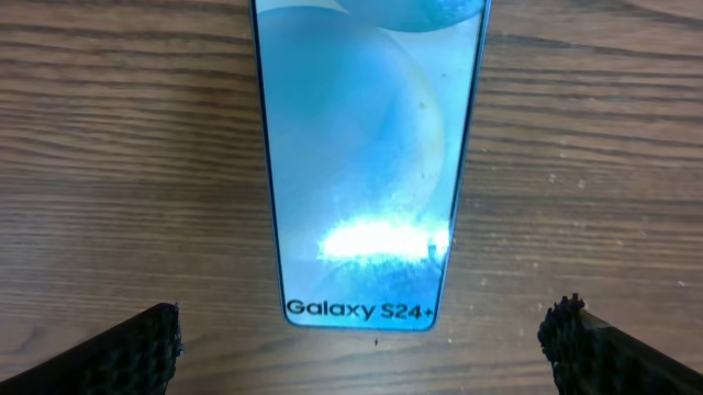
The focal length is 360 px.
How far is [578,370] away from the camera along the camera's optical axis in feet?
0.264

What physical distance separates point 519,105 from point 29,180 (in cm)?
20.7

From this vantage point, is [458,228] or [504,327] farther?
[504,327]

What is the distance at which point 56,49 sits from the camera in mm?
130

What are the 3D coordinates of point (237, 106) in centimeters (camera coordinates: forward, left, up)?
(13.7, 4.4, 3.5)

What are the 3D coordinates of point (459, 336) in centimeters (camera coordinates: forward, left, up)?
(18.9, -5.7, -7.3)

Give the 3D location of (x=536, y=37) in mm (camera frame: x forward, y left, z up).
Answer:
(122, -63, 55)

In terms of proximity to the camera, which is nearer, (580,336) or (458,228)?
(580,336)

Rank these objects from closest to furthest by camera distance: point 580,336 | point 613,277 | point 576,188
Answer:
point 580,336 < point 576,188 < point 613,277

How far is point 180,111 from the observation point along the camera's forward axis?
0.138 metres

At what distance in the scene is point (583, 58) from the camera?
0.124 meters

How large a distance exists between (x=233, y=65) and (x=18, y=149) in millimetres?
102

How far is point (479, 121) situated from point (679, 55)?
6.9cm

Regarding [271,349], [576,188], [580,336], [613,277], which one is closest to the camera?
[580,336]

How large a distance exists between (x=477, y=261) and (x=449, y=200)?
0.045 m

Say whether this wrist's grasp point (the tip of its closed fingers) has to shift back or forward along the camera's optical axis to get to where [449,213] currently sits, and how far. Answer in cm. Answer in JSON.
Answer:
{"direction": "forward", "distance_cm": 4.6}

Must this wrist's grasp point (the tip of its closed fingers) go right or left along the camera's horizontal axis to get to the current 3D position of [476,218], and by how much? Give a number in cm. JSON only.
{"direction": "right", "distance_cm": 5.5}

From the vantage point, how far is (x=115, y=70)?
13.2 centimetres

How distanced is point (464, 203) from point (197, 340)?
0.524 feet

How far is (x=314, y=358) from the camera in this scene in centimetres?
20.0

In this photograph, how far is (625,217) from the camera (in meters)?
0.152

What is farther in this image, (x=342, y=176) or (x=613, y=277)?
(x=613, y=277)

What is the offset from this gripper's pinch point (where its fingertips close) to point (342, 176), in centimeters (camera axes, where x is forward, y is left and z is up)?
(4.0, 0.3, 4.2)

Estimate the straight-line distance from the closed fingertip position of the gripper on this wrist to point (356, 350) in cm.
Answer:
11.3

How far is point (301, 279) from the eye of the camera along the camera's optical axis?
6.35 inches

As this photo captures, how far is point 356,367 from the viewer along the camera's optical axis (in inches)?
7.96

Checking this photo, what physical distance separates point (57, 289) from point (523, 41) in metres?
0.242
